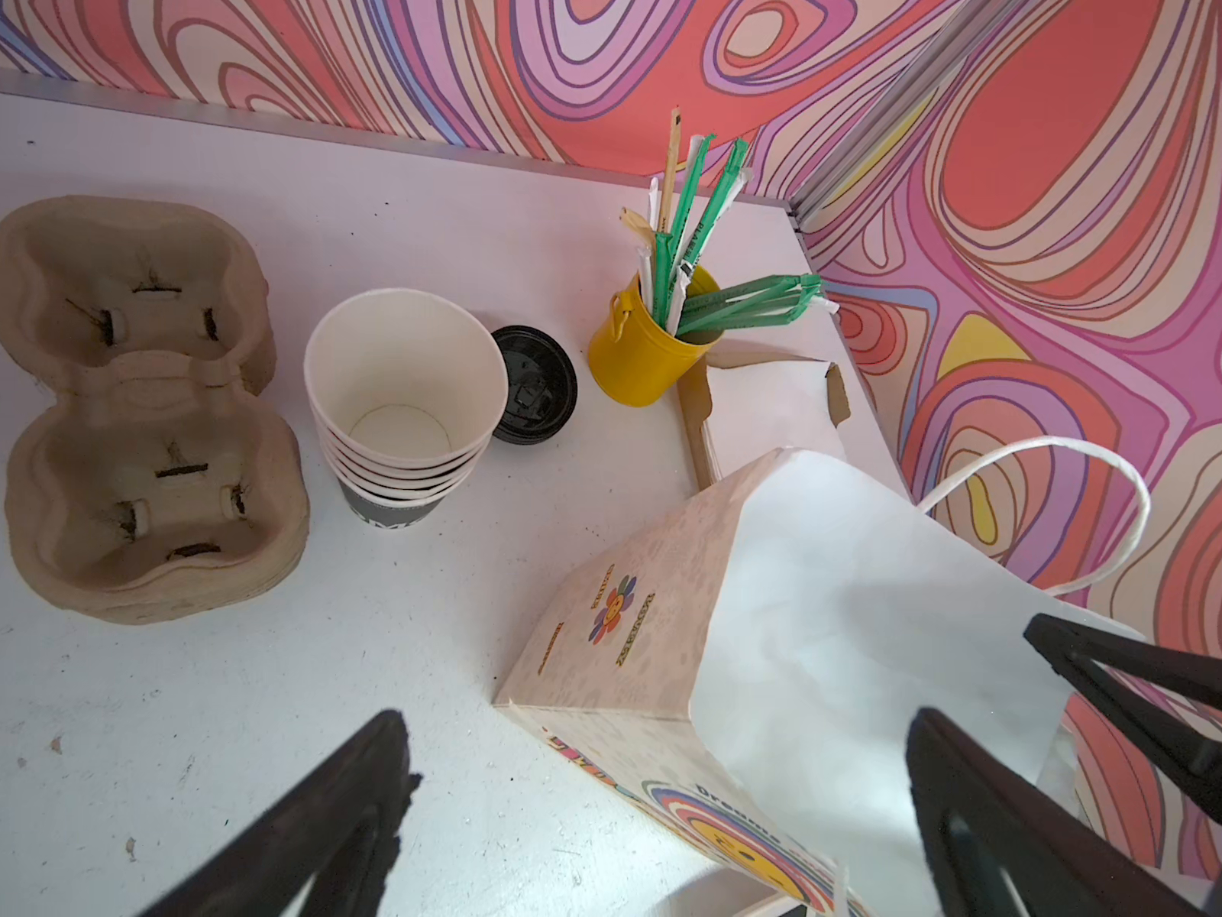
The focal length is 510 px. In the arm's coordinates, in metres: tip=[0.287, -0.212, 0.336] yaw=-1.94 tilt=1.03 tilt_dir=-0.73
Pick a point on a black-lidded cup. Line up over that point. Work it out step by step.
Black-lidded cup: at (536, 386)
Going straight down, the gripper lands at: (410, 730)
Gap right in the picture ≈ 0.050 m
Gap up in the picture ≈ 0.253 m
Picture right, in the arm's axes = (cos(yaw), sin(yaw)) = (cos(-1.94), sin(-1.94)) = (-0.361, -0.933)
Picture up, in the arm's axes = (-sin(yaw), cos(yaw)) = (0.933, -0.361)
Move = gap right · picture right + gap up · picture up = 0.050 · (-0.361, -0.933) + 0.253 · (0.933, -0.361) = (0.218, -0.138) m
New position = tip + move = (0.287, -0.212) + (0.218, -0.138) = (0.505, -0.350) m
Distance to move = √(0.218² + (-0.138)²) = 0.258 m
Already lined up (within 0.02 m)? 0.258 ≥ 0.02, so no
